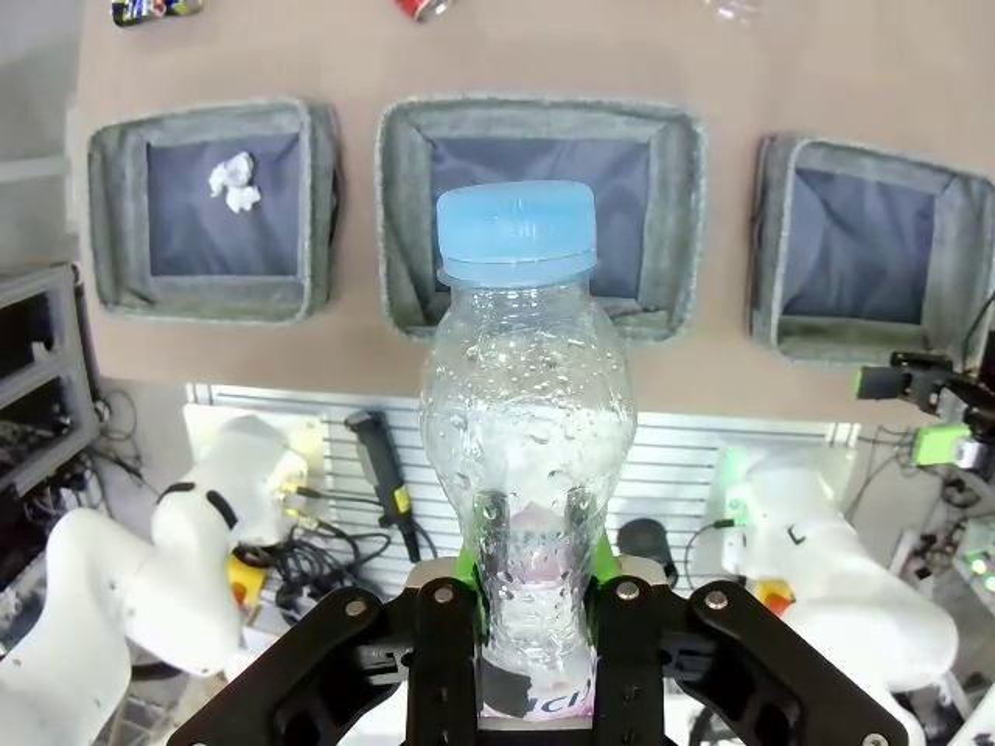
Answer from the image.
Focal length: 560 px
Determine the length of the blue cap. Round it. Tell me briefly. Best guess, 3 centimeters.
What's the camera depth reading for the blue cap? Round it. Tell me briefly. Approximately 10 centimeters.
